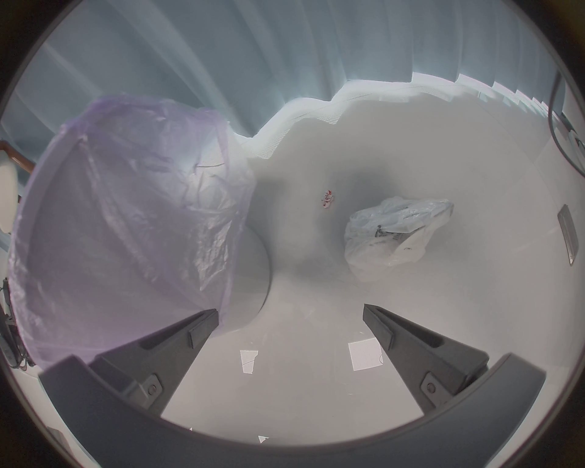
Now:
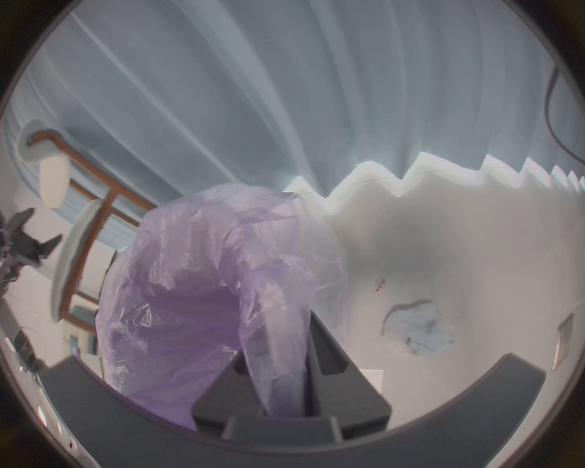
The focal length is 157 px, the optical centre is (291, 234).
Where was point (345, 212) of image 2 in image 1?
[279, 148]
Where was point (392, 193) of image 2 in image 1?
[327, 121]
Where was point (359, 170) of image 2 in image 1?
[288, 109]
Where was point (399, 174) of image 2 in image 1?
[326, 98]
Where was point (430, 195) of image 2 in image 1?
[365, 114]
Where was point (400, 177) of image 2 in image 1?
[329, 102]
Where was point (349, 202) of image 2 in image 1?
[282, 139]
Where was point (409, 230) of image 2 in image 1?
[348, 143]
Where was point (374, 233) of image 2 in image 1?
[311, 155]
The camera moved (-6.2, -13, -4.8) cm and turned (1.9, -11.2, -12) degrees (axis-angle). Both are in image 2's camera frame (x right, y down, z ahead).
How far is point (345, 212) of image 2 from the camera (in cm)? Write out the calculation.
Match in image 1: (279, 148)
Lens distortion: too large to triangulate
Depth by eye ≈ 39.6 cm
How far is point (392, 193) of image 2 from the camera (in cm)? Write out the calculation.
Match in image 1: (327, 121)
Lens distortion: too large to triangulate
Depth by eye ≈ 36.0 cm
